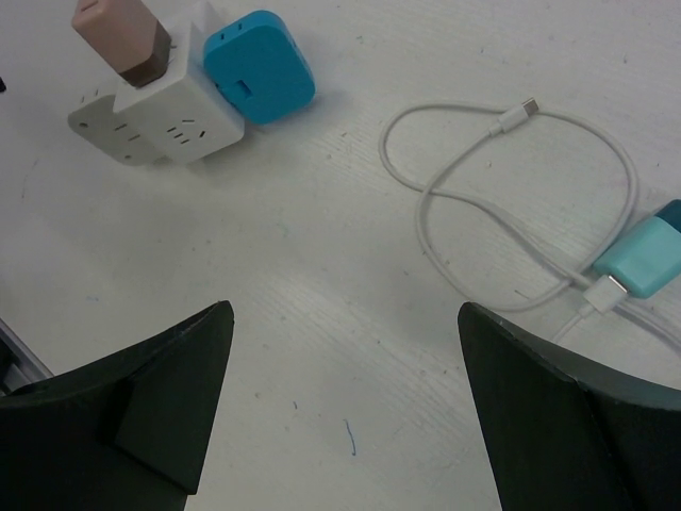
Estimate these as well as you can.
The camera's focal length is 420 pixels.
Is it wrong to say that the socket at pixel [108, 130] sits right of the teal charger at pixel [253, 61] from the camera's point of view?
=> yes
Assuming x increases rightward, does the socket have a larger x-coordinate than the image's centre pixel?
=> no
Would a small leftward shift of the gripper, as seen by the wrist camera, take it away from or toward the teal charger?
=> toward
